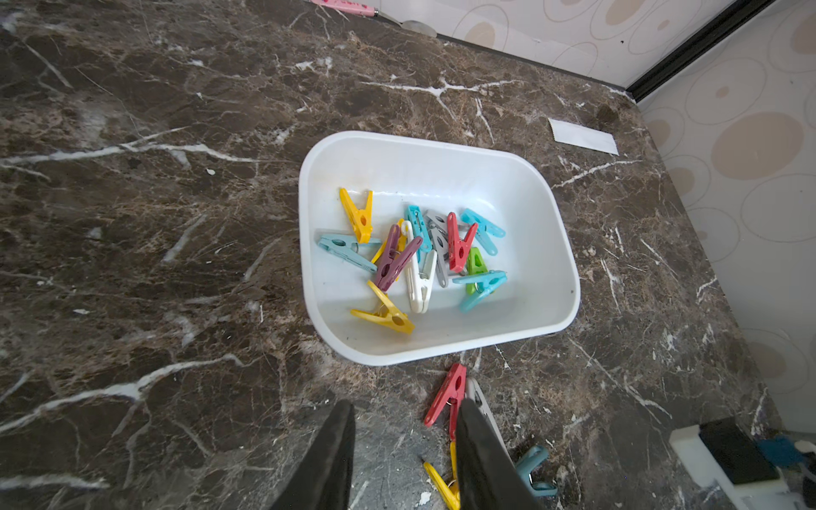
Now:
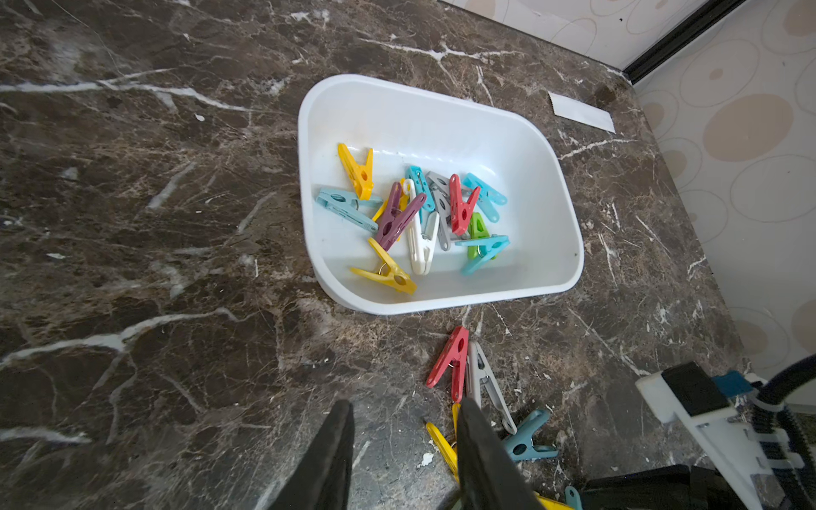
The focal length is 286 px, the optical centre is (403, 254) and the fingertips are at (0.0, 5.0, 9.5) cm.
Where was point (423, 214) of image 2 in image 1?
[421, 254]
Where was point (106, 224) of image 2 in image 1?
[126, 278]
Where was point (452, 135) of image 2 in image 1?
[449, 175]
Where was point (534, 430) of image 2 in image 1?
[534, 467]
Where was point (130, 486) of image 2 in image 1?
out of view
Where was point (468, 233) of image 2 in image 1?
[465, 269]
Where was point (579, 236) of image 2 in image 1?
[574, 271]
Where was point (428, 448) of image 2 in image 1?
[426, 487]
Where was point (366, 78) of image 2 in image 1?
[364, 133]
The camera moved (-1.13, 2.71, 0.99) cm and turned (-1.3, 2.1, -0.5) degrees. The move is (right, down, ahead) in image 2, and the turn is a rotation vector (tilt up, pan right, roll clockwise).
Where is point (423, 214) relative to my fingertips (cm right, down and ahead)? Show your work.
Same point in image 1: (421, 254)
Lens distortion: small, but non-square pixels can throw off triangulation
Estimated depth ~ 26.6 cm
Right of the camera ~ 1.9 cm
Down from the camera ~ -3.5 cm
From the fingertips = (right, down, depth) - fingertips = (1.9, -3.5, 26.6) - (0.0, 5.0, 9.5) = (1.9, -8.5, 17.1) cm
Between the fingers? no
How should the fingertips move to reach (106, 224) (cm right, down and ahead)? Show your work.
Same point in image 1: (126, 278)
Lens distortion: small, but non-square pixels can throw off triangulation
Estimated depth ~ 17.7 cm
Right of the camera = (x - centre x) * depth / focal length = (106 - 403) * 17.7 / 286 = -18.4 cm
Down from the camera = (y - centre y) * depth / focal length = (224 - 254) * 17.7 / 286 = -1.9 cm
From the fingertips = (right, down, depth) - fingertips = (-18.4, -1.9, 17.7) - (0.0, 5.0, 9.5) = (-18.4, -6.9, 8.2) cm
Between the fingers? no
